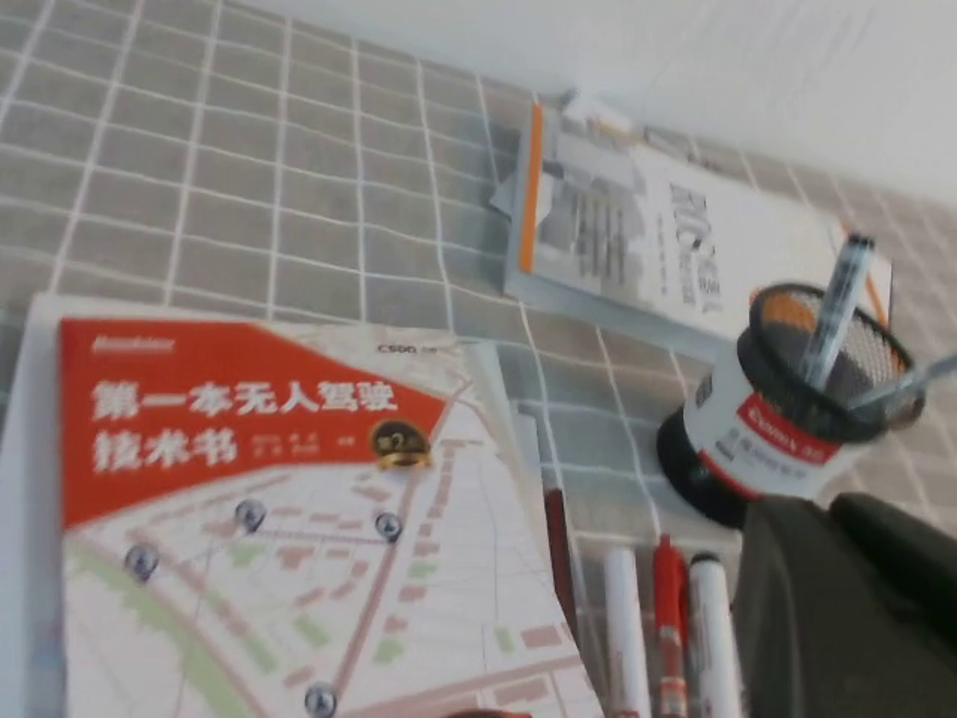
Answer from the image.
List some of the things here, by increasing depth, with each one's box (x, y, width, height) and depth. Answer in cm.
white marker pen: [604, 547, 48, 171]; 36.3 cm
white marker pen: [689, 553, 54, 165]; 39.1 cm
red pen: [653, 534, 35, 184]; 41.8 cm
black mesh pen holder: [656, 284, 268, 244]; 42.2 cm
dark red pencil: [544, 489, 33, 153]; 43.1 cm
white book: [505, 105, 386, 255]; 56.6 cm

